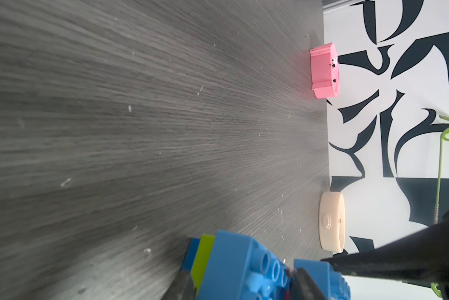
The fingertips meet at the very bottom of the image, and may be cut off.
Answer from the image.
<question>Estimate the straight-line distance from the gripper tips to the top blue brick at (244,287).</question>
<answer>1.3 cm</answer>
